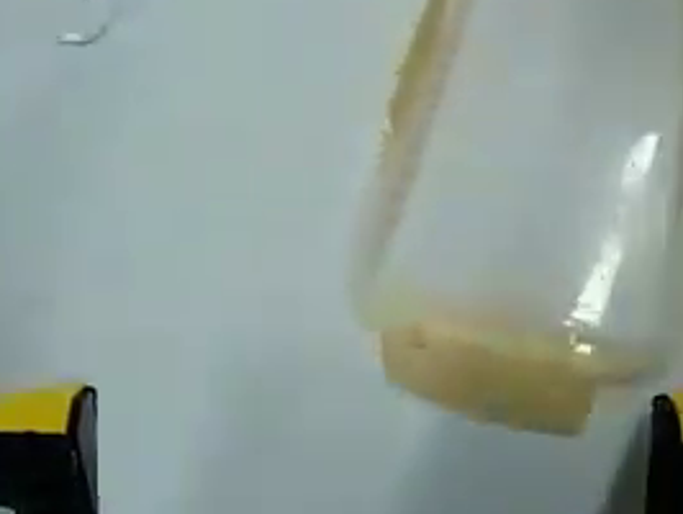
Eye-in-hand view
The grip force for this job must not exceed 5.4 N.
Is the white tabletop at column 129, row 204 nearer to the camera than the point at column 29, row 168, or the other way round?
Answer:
The white tabletop at column 129, row 204
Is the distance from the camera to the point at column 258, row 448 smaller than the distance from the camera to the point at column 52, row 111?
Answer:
Yes
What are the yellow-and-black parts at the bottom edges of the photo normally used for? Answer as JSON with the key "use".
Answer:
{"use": "gripping and picking up objects"}
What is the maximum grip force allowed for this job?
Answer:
The maximum grip force allowed is 5.4 N.
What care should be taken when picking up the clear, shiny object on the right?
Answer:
Hold it gently but securely, since its smooth surface could slip or be damaged by squeezing.
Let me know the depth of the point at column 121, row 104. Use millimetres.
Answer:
263 mm
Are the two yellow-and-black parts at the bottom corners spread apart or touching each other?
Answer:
Spread apart
